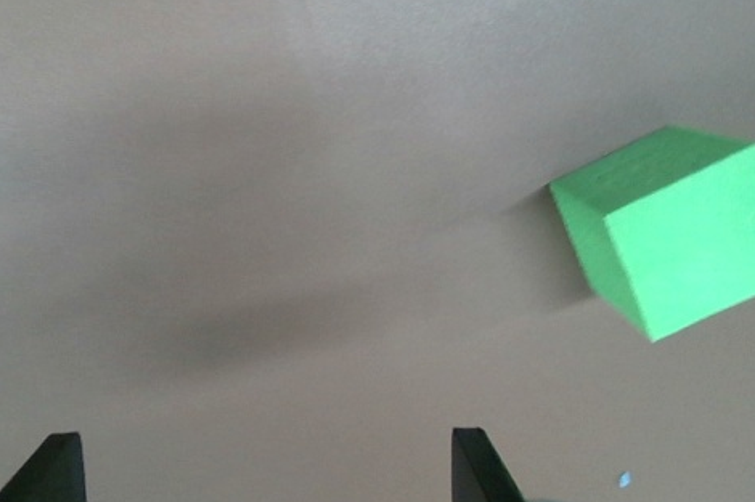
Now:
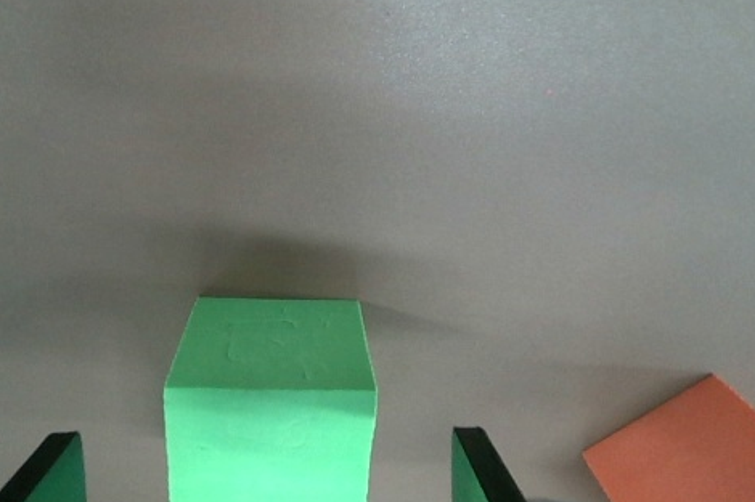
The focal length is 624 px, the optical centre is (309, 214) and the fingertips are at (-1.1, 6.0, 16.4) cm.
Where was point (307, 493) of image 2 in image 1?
[738, 247]
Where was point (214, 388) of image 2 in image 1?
[642, 198]
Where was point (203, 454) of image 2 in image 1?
[651, 255]
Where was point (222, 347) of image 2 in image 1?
[613, 184]
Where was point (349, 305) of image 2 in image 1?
[665, 130]
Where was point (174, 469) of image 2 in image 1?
[635, 276]
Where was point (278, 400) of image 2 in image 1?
[690, 184]
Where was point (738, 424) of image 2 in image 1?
out of view
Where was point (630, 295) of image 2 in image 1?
out of view
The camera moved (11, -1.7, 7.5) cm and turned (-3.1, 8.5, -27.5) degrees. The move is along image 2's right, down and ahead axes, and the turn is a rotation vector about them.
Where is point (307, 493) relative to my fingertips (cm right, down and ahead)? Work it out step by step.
Same point in image 1: (738, 247)
Lens distortion: small
With the camera's turn undone = (738, 247) rotated by (3.1, -8.5, 27.5) degrees = (565, 370)
Parallax in x = 565 − 307 = 258 px
Pixels from centre = 565 − 309 = 256 px
Depth = (focal length × move right − pixels from centre × move ahead) ÷ parallax = (624 × 11 − 256 × 7.5) ÷ 258 = (6864 − 1920) ÷ 258 = 4944 ÷ 258 = 19.2 cm
Right of the camera = (x − centre x) × depth ÷ focal length = (307 − 309) × 19.2 ÷ 624 = -0.1 cm
Down from the camera = (y − centre y) × depth ÷ focal length = (493 − 214) × 19.2 ÷ 624 = 8.6 cm
Offset = (right, down, depth) − fingertips = (-0.1, 8.6, 19.2) − (-1.1, 6.0, 16.4) = (1.0, 2.6, 2.8) cm
Between the fingers? no
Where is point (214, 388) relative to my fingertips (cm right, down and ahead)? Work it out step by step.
Same point in image 1: (642, 198)
Lens distortion: small
With the camera's turn undone = (642, 198) rotated by (3.1, -8.5, 27.5) degrees = (513, 292)
Parallax in x = 513 − 214 = 299 px
Pixels from centre = 513 − 309 = 204 px
Depth = (focal length × move right − pixels from centre × move ahead) ÷ parallax = (624 × 11 − 204 × 7.5) ÷ 299 = (6864 − 1530) ÷ 299 = 5334 ÷ 299 = 17.8 cm
Right of the camera = (x − centre x) × depth ÷ focal length = (214 − 309) × 17.8 ÷ 624 = -2.7 cm
Down from the camera = (y − centre y) × depth ÷ focal length = (388 − 214) × 17.8 ÷ 624 = 5.0 cm
Offset = (right, down, depth) − fingertips = (-2.7, 5.0, 17.8) − (-1.1, 6.0, 16.4) = (-1.6, -1.0, 1.4) cm
Between the fingers? no
